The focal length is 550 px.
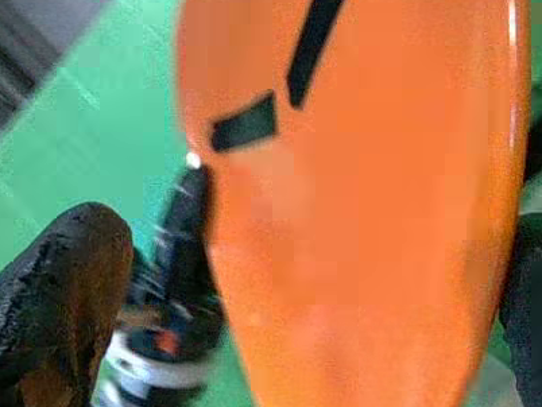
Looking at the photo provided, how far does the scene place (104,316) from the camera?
83mm

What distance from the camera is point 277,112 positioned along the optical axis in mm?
209

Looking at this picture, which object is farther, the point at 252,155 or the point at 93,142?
the point at 93,142

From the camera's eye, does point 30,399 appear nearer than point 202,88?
Yes

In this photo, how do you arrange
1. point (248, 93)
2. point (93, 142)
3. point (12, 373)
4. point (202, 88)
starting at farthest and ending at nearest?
point (93, 142) → point (202, 88) → point (248, 93) → point (12, 373)

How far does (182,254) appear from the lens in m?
0.299

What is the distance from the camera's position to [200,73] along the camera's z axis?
0.277 meters

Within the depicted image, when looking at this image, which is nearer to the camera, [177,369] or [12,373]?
[12,373]

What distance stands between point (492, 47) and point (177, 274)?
0.786ft

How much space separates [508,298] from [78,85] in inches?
20.20

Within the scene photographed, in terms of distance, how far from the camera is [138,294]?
11.81 inches

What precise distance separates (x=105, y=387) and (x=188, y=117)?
167 millimetres

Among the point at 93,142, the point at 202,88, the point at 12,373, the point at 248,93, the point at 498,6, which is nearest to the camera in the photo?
the point at 12,373

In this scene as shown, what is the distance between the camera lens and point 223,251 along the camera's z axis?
282 millimetres

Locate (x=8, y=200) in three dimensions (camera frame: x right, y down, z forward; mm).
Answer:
(-272, -4, 565)

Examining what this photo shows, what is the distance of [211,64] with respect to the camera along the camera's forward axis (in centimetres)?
26.3

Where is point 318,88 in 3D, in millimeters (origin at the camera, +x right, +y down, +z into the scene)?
(15, -36, 172)

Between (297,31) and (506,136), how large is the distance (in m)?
0.115

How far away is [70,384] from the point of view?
6.9 centimetres

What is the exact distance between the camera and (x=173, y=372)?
1.005 ft

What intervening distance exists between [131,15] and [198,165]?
0.264m

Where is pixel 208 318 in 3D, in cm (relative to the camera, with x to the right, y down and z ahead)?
(-3.5, 6.4, 30.7)
